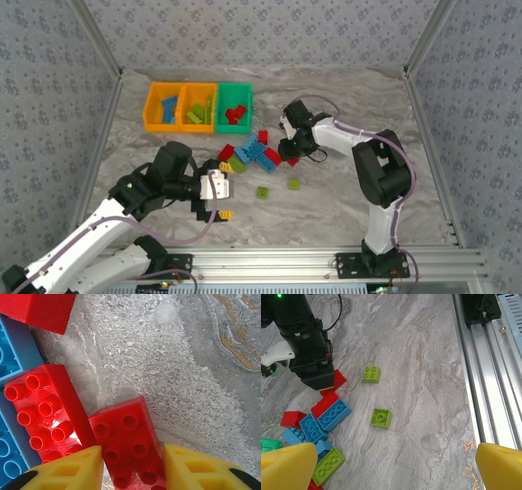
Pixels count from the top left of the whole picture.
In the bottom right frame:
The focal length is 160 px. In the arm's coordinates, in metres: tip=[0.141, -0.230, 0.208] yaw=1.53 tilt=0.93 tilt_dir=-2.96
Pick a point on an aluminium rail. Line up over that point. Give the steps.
Aluminium rail: at (489, 375)
Where the gripper would land: (429, 463)
Gap right in the picture ≈ 0.125 m
Gap up in the picture ≈ 0.149 m
Picture right, in the arm's axes = (cos(yaw), sin(yaw)) = (cos(1.53), sin(1.53)) = (0.041, 0.999)
Picture up, in the arm's axes = (-sin(yaw), cos(yaw)) = (-0.999, 0.041)
Move = gap right × picture right + gap up × picture up = 0.125 × (0.041, 0.999) + 0.149 × (-0.999, 0.041) = (-0.144, 0.131) m
Target = tip + move = (0.141, -0.230) + (-0.144, 0.131) = (-0.003, -0.099) m
Distance to move = √((-0.144)² + 0.131²) = 0.195 m
Lined up to begin with (within 0.02 m)? 0.195 ≥ 0.02, so no
